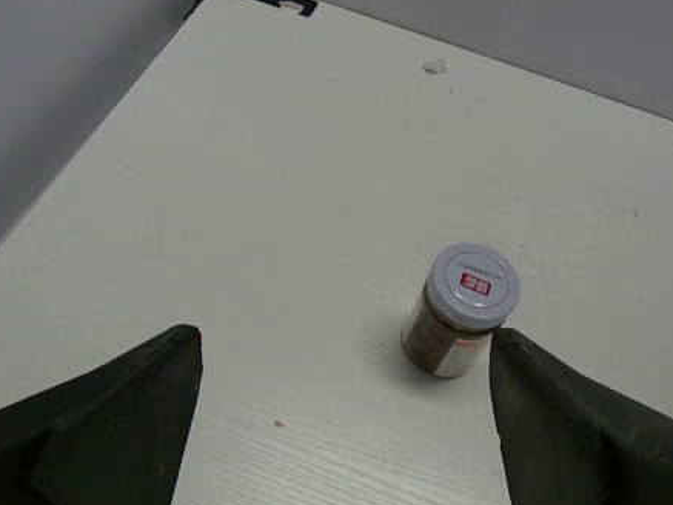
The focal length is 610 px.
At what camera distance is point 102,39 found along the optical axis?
596 millimetres

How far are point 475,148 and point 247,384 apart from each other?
1.096ft

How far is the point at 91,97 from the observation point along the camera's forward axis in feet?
2.005

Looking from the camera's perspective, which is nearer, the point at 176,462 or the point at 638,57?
the point at 176,462

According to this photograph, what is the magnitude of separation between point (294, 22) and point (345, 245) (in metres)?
0.308

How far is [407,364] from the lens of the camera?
0.462 m

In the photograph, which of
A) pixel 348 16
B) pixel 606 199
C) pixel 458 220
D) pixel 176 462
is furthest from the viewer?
pixel 348 16

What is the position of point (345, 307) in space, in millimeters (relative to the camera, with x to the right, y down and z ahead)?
(8, 44, 484)

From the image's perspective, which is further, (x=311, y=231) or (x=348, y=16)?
(x=348, y=16)

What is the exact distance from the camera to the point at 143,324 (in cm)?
45.4

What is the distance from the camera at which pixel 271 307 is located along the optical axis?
1.561ft

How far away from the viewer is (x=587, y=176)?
0.610 meters

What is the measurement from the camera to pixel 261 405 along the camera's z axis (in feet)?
1.408

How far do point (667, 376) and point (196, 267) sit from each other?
398mm

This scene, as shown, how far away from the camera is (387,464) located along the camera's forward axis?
41.6 centimetres

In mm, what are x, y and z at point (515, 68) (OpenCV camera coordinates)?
(207, -213, 697)

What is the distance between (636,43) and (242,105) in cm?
41.9

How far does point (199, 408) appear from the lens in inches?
16.63

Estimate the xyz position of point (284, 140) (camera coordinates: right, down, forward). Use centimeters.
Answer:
(-4.9, -10.6, 58.2)

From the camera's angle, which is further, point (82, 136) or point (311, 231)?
point (82, 136)

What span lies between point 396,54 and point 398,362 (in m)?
0.375

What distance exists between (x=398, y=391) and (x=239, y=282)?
0.152 m

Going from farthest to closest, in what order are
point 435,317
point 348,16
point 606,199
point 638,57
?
point 348,16 > point 638,57 > point 606,199 > point 435,317
